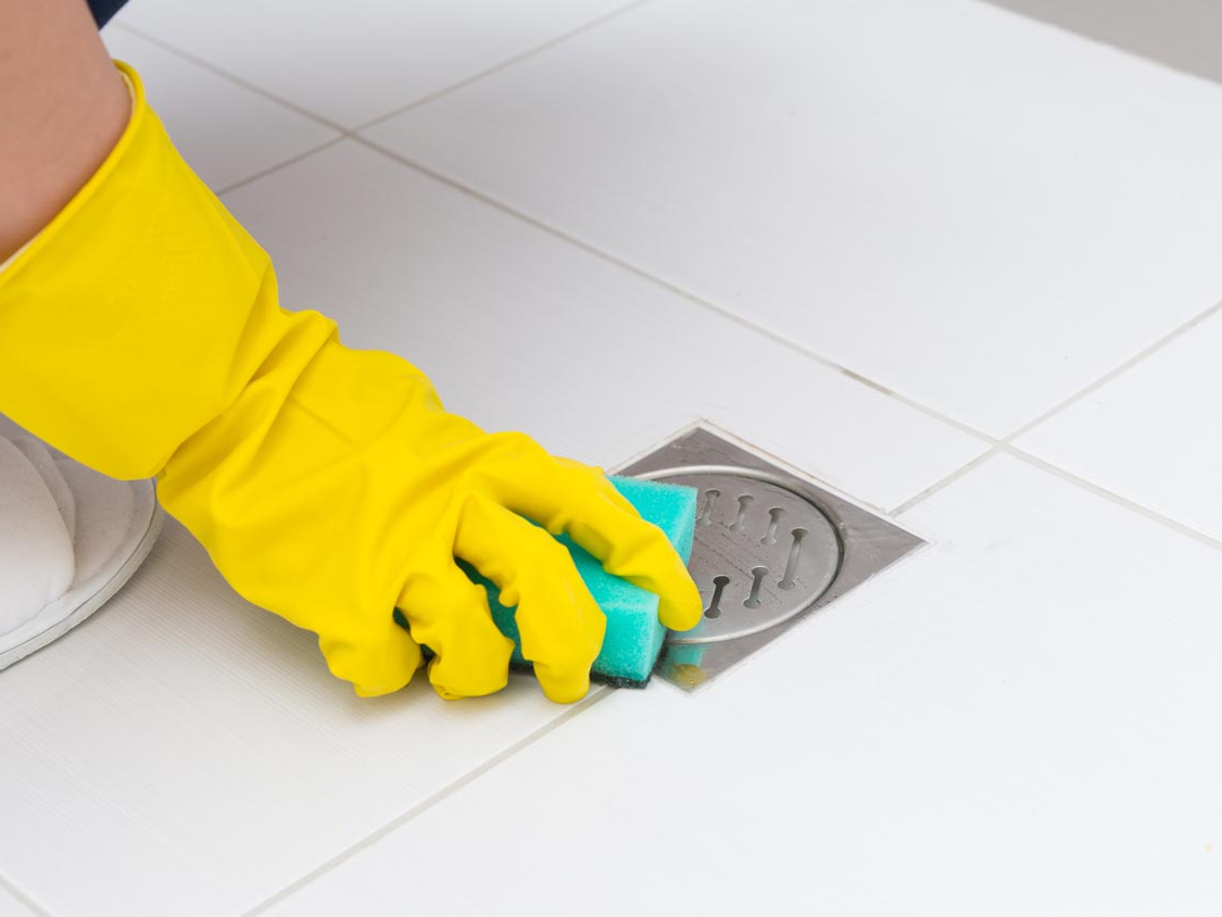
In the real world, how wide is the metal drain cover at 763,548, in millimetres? 115 mm
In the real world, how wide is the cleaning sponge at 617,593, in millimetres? 77 mm
